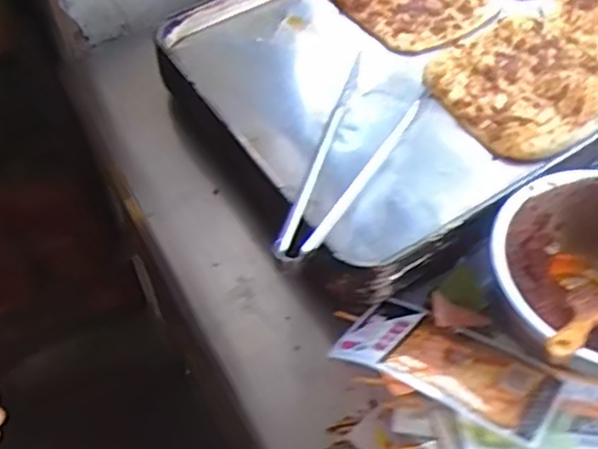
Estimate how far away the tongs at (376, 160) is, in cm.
64.2
